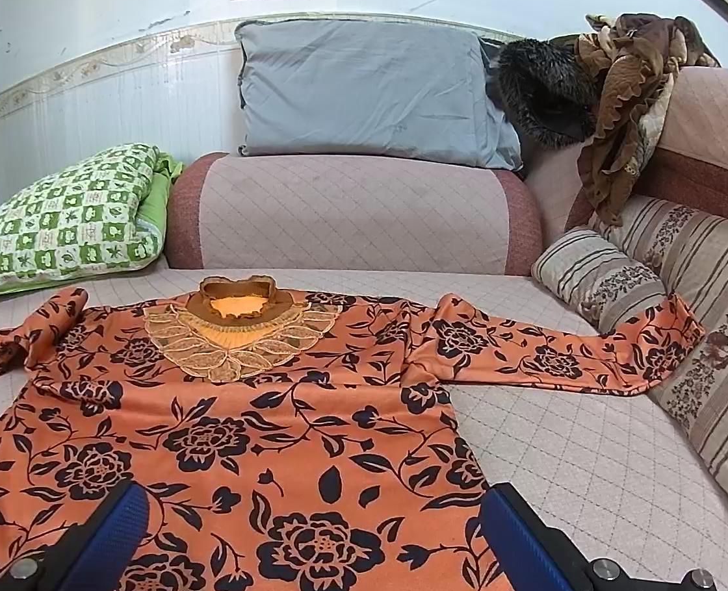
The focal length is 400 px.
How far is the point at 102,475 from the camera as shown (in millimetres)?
165

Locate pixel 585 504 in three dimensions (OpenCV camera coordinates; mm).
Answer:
(135, 113, 183)

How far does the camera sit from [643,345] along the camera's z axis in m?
0.298

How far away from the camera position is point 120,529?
7.6cm

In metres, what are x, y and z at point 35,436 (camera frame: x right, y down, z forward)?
(-0.213, 0.084, 0.181)

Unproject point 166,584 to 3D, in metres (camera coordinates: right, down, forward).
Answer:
(-0.081, 0.118, 0.117)

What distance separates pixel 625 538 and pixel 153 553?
0.826 feet

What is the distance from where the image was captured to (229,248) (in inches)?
18.93

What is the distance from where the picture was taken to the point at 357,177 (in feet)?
1.540

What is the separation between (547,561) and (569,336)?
0.309 meters

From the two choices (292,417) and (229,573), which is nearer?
(229,573)

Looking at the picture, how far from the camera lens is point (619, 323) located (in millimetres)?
333

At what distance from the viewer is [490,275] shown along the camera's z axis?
0.480 metres

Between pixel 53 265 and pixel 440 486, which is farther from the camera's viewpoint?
pixel 53 265

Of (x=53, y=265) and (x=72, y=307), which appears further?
(x=53, y=265)

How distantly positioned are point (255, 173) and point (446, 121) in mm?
252

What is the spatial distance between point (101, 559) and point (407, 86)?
53.6 centimetres

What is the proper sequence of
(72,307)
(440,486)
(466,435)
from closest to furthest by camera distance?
(440,486)
(466,435)
(72,307)

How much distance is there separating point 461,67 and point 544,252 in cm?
26.3

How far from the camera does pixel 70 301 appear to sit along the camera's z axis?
0.998 feet

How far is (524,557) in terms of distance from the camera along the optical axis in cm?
7.7

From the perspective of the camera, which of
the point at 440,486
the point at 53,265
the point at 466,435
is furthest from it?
the point at 53,265

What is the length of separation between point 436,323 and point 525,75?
1.265 ft
